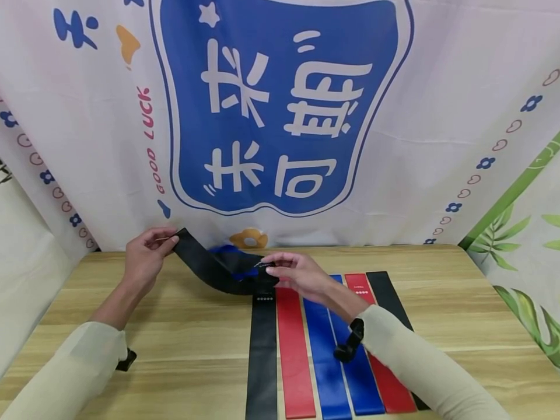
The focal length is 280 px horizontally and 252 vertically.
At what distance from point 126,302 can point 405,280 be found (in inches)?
23.31

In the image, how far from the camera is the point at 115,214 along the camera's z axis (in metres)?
0.625

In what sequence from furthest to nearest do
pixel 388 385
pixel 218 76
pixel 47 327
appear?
pixel 47 327 > pixel 388 385 > pixel 218 76

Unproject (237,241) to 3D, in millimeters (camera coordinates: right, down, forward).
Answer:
(-111, 94, 738)

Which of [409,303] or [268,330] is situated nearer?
[268,330]

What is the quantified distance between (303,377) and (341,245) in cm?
38.3

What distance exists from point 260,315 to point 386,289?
301mm

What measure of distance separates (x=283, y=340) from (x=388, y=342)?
214 millimetres

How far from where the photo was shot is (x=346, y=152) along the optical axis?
0.565m

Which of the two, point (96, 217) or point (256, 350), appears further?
point (96, 217)

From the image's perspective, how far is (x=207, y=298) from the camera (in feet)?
2.049

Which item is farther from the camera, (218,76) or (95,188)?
(95,188)

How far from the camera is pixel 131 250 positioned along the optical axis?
0.499m

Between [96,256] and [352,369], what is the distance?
2.135 feet

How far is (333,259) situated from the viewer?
0.736m

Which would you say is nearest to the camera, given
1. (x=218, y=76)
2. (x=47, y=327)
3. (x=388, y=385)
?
(x=218, y=76)

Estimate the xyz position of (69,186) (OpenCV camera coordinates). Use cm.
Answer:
(-42.6, -5.3, 56.0)

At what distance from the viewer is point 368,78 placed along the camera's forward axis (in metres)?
0.448

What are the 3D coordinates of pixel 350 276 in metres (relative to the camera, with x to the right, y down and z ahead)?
(0.171, 0.180, 0.682)

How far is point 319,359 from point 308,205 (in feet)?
1.146

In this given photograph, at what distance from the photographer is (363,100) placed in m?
0.479

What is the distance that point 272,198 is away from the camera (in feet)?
2.101

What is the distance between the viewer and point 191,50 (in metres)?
0.405
